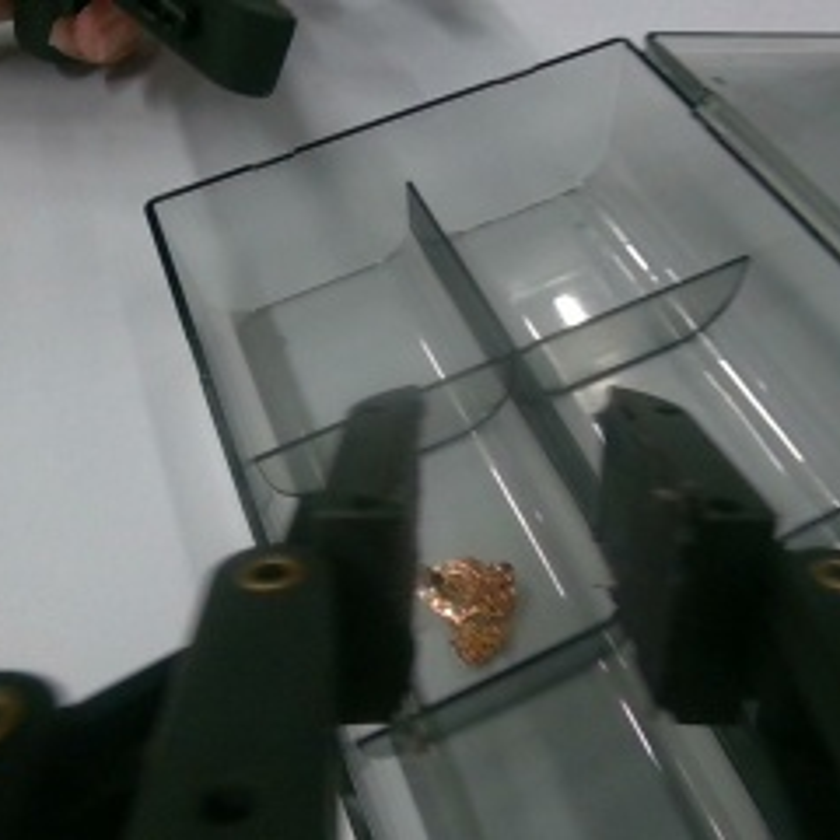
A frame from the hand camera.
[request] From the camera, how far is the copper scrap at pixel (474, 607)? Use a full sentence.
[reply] The estimated depth of the copper scrap at pixel (474, 607) from the camera is 156 mm.
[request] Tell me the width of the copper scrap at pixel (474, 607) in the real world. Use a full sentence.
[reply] The physical width of the copper scrap at pixel (474, 607) comes out to 17 mm.
